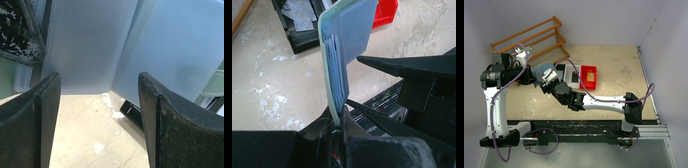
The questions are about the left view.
- The card holder at (144, 19): nearer than 8 centimetres to the end effector's fingertips?
Options: No | Yes
- Yes
